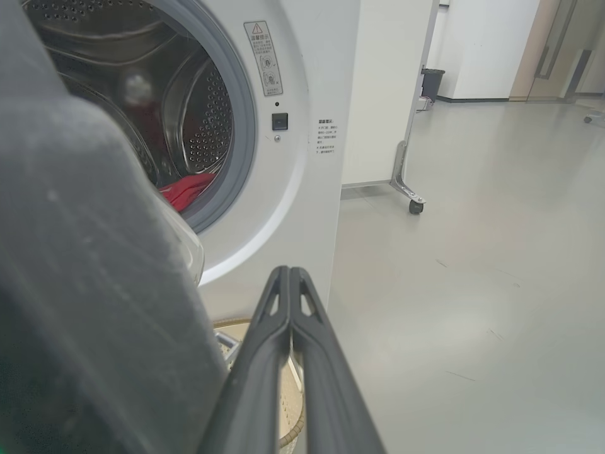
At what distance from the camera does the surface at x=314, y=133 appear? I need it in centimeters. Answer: About 39.5 cm from the camera.
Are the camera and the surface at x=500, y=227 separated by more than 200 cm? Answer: No.
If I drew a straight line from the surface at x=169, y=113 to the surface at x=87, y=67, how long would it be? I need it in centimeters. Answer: It's about 15.0 cm.
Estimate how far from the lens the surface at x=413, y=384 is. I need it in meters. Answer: Depth: 0.556 m.
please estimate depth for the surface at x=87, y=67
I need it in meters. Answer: Estimated at 0.517 m.
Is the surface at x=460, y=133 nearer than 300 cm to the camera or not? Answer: Yes.
